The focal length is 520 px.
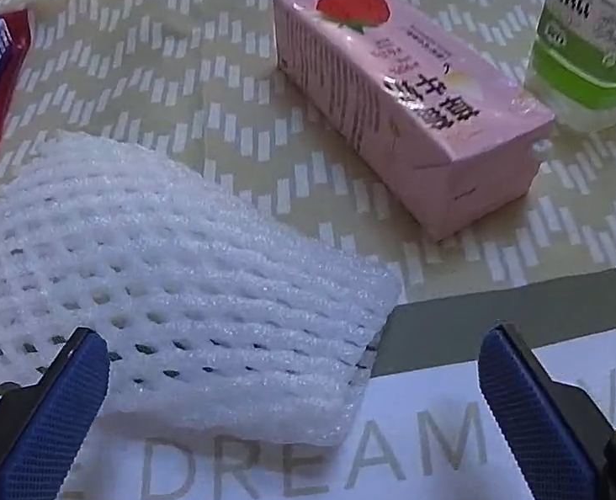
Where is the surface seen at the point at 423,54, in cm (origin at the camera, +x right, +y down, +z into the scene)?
(4.3, -7.1, 17.9)

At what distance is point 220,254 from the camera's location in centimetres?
13.9

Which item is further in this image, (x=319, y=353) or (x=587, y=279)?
(x=587, y=279)

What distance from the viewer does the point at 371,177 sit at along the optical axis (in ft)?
0.627

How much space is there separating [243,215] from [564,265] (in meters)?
0.110

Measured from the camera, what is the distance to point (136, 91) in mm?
222

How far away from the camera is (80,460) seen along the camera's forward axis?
129mm

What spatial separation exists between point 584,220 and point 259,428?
140mm

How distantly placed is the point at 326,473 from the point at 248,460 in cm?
2.1

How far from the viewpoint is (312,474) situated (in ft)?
0.423

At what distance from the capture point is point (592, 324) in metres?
0.152

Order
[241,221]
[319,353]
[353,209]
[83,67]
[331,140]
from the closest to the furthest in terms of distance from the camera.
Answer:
[319,353] < [241,221] < [353,209] < [331,140] < [83,67]

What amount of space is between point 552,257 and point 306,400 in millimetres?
105

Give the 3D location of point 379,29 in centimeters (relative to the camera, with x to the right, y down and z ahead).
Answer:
(2.8, -8.6, 18.8)

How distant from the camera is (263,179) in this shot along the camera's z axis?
19.2 centimetres

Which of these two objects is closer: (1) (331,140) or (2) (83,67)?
(1) (331,140)

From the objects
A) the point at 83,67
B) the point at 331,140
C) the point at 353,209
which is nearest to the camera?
the point at 353,209

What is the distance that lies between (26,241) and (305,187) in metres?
0.099

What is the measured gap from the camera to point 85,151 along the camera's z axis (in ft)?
0.543

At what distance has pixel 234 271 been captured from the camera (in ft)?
0.445

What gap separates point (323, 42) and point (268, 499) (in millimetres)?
155

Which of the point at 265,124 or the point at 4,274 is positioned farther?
the point at 265,124

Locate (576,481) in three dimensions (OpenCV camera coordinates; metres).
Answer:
(0.043, 0.038, 0.069)
